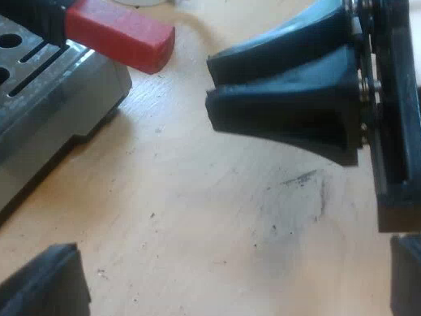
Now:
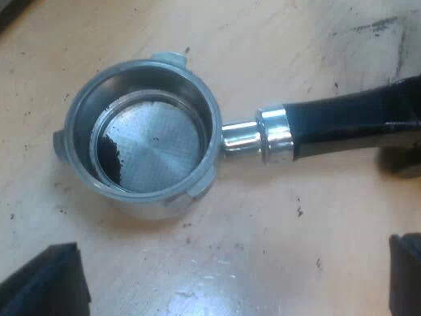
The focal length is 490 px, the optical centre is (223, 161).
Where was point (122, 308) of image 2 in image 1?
out of view
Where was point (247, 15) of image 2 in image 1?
[198, 183]
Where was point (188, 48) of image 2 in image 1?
[153, 213]
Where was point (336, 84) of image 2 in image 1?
[274, 226]
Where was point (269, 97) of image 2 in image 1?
[221, 243]
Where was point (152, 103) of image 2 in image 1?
hidden
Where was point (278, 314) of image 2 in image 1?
out of view
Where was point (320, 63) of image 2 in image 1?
[260, 212]
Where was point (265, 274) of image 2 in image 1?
out of view
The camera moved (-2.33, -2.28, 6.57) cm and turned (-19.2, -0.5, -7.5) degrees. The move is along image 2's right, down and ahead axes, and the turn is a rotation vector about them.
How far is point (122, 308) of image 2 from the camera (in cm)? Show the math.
In image 1: out of view, so can't triangulate
Estimated depth ~ 20.9 cm
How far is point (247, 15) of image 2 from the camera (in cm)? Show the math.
In image 1: (198, 183)
Lens distortion: small
Corrected for the turn = (198, 183) rotated by (19.2, 0.5, 7.5) degrees = (210, 12)
Parallax in x = 210 - 247 = -37 px
Pixels from centre = 210 - 223 = -13 px
Depth = (focal length * move right - pixels from centre * move ahead) / parallax = (490 * (-2.33) - (-13) * 6.57) / (-37) = (-1141.7 - (-85.41)) / (-37) = -1056.29 / (-37) = 28.5 cm
